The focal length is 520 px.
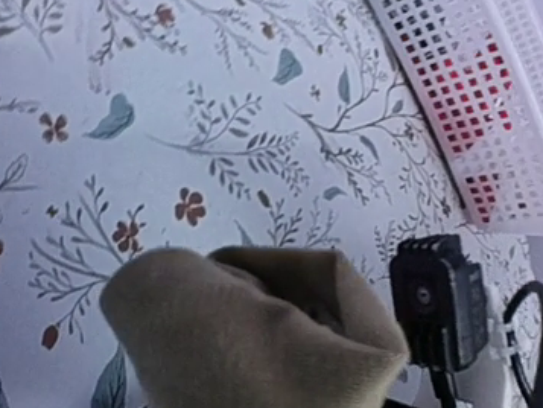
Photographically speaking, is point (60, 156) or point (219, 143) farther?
point (219, 143)

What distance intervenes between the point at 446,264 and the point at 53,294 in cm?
14.5

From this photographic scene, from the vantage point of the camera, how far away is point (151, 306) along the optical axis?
0.06 meters

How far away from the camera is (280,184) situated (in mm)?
269

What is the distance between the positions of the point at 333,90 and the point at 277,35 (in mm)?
57

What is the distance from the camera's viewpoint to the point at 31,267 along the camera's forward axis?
162 millimetres

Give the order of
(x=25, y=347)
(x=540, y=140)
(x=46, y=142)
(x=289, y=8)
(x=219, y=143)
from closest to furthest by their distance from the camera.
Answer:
(x=25, y=347) → (x=46, y=142) → (x=219, y=143) → (x=289, y=8) → (x=540, y=140)

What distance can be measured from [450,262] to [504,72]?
0.734ft

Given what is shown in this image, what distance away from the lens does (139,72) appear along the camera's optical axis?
215 millimetres

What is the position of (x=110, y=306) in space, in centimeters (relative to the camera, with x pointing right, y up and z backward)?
(-2.2, -1.4, -6.8)

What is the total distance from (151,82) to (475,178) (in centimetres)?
30.9

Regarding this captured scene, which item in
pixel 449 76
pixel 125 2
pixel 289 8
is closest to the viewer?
pixel 125 2

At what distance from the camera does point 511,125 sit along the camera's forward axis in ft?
1.21

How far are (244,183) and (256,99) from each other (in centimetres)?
5.0

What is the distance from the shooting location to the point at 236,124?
25.4 centimetres

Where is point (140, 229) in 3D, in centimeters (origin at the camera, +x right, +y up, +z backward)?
(-5.1, -1.0, -19.9)

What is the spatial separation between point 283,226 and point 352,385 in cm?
20.7

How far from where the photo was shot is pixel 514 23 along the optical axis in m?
0.53

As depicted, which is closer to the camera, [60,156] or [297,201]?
[60,156]

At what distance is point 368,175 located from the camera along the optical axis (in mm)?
340

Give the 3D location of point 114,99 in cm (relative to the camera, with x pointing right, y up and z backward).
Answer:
(-6.4, 4.2, -20.3)

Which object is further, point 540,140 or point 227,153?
point 540,140

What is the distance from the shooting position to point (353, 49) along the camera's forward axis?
36.9 cm
